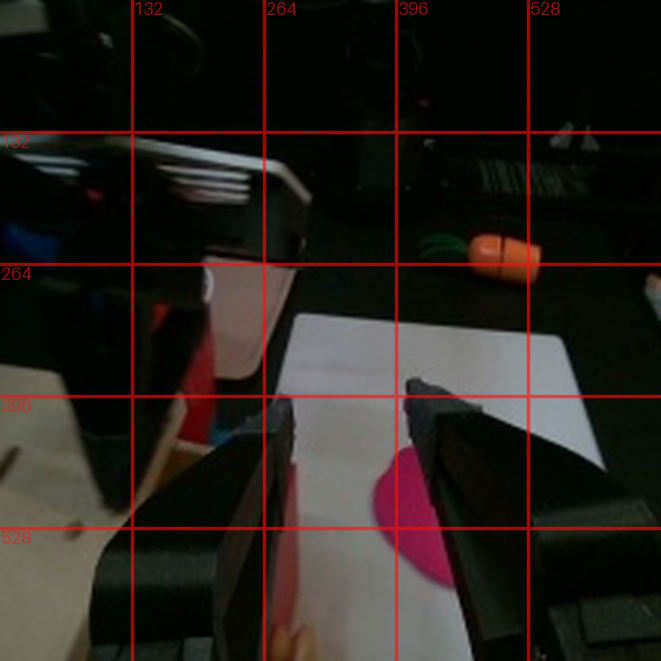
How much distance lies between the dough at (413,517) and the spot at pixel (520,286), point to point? about 0.318 metres
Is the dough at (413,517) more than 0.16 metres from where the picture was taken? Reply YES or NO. YES
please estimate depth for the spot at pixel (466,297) about 0.542 metres
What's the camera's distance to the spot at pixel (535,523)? about 0.073 metres
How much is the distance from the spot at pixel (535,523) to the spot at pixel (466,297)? about 0.489 metres
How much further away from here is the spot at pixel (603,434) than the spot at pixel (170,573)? about 0.326 metres
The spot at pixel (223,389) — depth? about 0.439 metres
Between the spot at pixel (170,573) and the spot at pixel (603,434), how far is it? about 0.421 metres
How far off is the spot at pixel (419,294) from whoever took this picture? about 0.545 metres
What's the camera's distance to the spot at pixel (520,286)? about 0.557 metres
